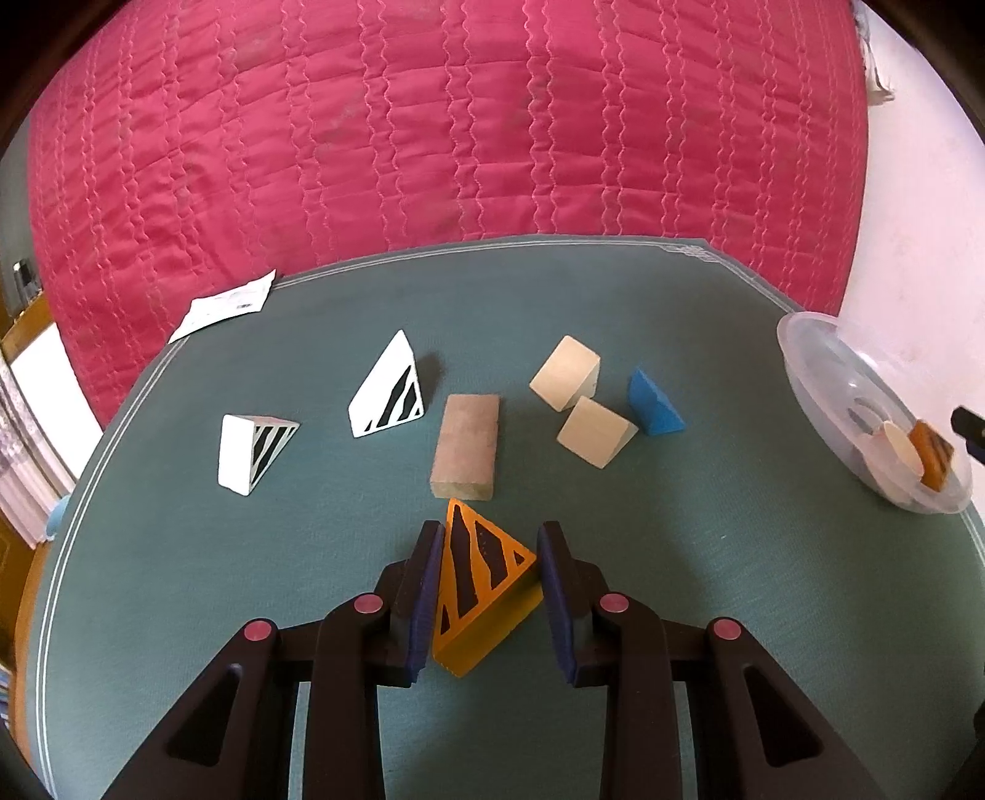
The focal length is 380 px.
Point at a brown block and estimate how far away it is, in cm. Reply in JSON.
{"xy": [463, 468], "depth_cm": 17.0}
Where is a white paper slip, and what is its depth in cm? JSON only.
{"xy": [247, 298], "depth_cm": 37.4}
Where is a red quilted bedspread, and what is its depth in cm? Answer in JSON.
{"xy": [401, 137], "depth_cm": 35.2}
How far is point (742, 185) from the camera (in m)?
0.421
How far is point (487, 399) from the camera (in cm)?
20.2
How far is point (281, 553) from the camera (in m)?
0.152
